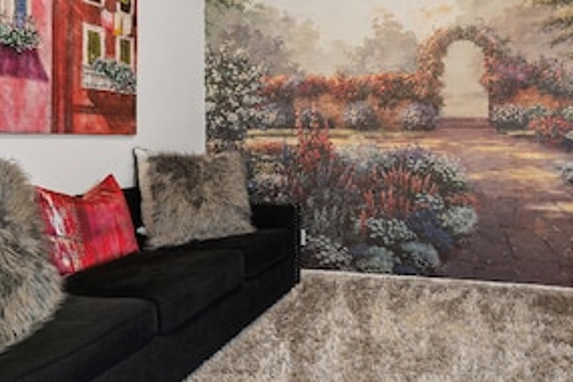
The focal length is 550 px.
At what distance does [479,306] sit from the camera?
299 cm

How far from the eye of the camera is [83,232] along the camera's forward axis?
2.60 m

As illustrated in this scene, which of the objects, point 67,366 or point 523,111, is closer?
point 67,366

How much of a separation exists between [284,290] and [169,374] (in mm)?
1192

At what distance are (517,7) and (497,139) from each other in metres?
0.86

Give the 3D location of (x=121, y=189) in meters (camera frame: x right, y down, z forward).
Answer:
(-0.78, -0.02, 2.94)

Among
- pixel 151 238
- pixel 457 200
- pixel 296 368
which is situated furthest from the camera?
pixel 457 200

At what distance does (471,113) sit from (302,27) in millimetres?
1283

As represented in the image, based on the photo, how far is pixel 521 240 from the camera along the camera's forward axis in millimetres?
3358

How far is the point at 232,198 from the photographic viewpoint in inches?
124

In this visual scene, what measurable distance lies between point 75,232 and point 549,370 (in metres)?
2.06

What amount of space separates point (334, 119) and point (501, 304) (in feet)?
5.21

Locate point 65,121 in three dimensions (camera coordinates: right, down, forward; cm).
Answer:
(-99, -34, 276)

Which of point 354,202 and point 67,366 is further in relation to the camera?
point 354,202

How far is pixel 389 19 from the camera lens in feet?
11.5

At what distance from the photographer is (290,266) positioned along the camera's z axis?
3382mm

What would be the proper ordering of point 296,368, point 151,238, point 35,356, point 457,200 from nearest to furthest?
1. point 35,356
2. point 296,368
3. point 151,238
4. point 457,200

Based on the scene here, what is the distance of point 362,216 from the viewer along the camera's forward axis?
3710mm

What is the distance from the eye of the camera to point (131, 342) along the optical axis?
6.36 ft

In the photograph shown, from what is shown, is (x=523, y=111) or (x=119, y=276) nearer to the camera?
(x=119, y=276)

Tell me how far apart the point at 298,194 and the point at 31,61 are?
73.0 inches

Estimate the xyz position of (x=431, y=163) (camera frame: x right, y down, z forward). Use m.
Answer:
(0.97, -0.18, 3.52)

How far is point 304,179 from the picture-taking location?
3826mm
